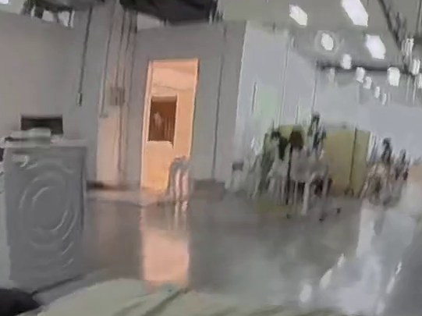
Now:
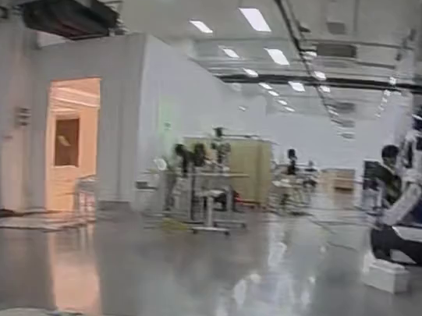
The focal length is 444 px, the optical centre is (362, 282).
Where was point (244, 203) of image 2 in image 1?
[338, 189]
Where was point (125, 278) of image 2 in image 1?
[215, 255]
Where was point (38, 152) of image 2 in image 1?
[134, 130]
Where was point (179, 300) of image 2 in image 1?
[267, 279]
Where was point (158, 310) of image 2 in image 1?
[246, 288]
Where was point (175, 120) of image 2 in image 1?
[272, 105]
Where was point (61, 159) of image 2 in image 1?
[156, 138]
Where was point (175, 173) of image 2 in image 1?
[271, 157]
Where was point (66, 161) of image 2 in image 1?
[162, 140]
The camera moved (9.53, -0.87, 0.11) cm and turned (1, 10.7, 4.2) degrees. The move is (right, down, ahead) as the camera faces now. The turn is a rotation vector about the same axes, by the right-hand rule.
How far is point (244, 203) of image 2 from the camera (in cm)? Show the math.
Match in image 1: (338, 189)
Lens distortion: small
Without the rotation = (338, 189) rotated by (-1, -10.7, -4.2) degrees = (247, 200)
Disparity in x = 247 - 244 = 3 px, too small to triangulate
Depth: about 688.2 cm
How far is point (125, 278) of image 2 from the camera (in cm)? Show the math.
Match in image 1: (215, 255)
Lens distortion: too large to triangulate
Depth: about 323.4 cm
